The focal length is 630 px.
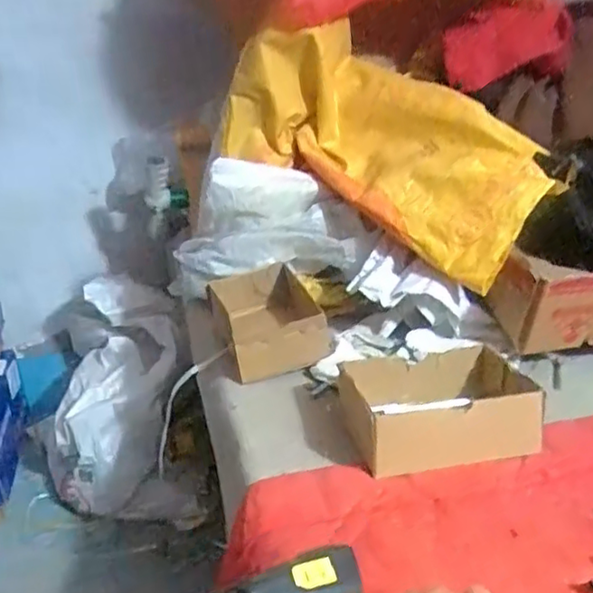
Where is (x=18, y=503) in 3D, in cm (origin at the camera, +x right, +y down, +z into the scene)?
(-52.6, 39.1, 119.0)

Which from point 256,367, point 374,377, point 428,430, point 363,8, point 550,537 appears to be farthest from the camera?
point 363,8

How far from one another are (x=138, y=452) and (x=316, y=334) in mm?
491

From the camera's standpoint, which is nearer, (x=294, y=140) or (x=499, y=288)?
(x=499, y=288)

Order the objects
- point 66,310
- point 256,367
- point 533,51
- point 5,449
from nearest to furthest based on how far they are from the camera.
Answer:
point 256,367 → point 533,51 → point 5,449 → point 66,310

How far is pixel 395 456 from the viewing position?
633 mm

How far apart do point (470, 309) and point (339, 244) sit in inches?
7.99

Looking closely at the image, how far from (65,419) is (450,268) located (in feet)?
2.352

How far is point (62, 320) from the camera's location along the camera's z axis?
141.3cm

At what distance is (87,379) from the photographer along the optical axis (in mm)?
1119

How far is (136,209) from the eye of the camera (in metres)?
1.371

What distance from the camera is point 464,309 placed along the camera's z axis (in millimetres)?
832

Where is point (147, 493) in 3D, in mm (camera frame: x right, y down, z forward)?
(-269, 356, 1138)

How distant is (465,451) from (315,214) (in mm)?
436

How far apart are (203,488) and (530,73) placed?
0.943m

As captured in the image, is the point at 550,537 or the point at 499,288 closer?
the point at 550,537

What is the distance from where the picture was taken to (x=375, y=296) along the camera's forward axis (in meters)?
0.824

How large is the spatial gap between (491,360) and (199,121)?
2.335ft

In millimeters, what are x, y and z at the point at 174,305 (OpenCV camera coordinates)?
(-228, 16, 1179)

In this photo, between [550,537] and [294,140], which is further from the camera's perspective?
[294,140]

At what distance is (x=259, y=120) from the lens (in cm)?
98.9

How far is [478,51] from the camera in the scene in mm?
1056

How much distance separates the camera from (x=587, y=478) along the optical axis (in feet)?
2.005
